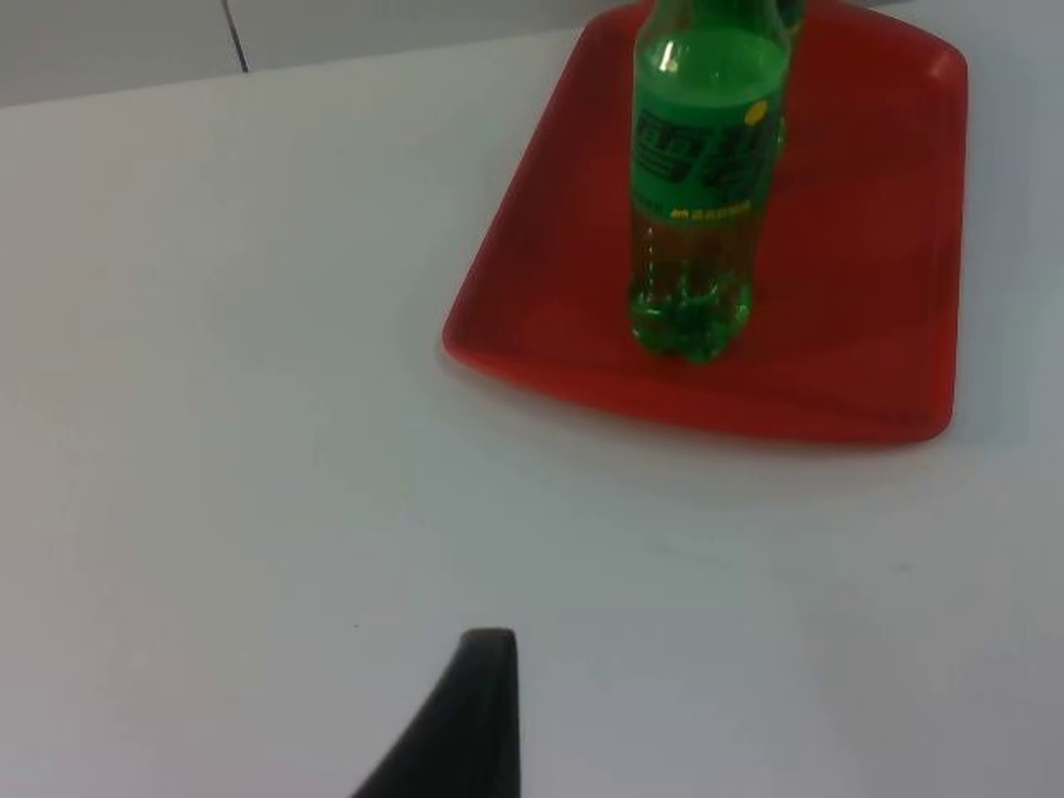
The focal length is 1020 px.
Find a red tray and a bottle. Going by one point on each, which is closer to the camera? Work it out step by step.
Red tray: pixel (843, 356), depth ~ 52.1 cm
Bottle: pixel (710, 57), depth ~ 40.1 cm
Comparison: 40.1 < 52.1
Closer to the camera: bottle
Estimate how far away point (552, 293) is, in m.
0.559
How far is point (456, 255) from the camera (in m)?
0.589
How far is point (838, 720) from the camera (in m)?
0.404
